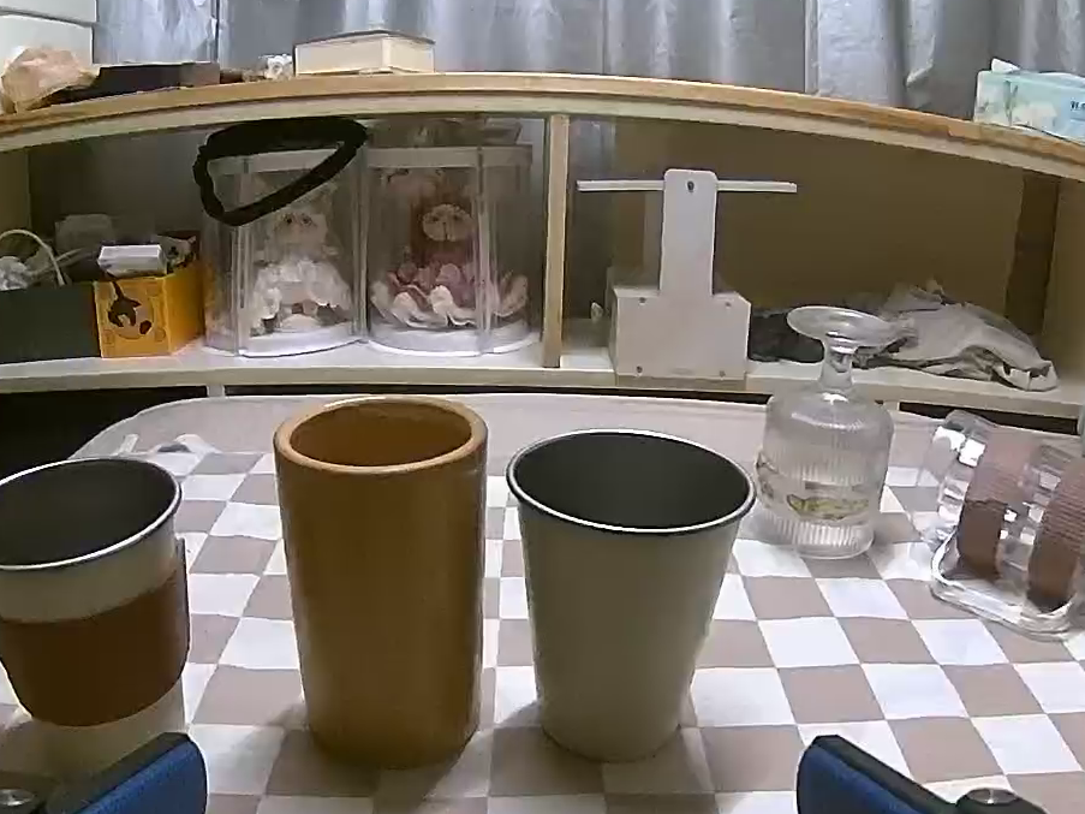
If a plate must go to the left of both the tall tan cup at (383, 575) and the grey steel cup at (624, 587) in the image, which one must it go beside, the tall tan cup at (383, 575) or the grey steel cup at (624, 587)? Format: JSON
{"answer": "the tall tan cup"}
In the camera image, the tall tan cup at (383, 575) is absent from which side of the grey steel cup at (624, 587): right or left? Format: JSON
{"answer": "right"}
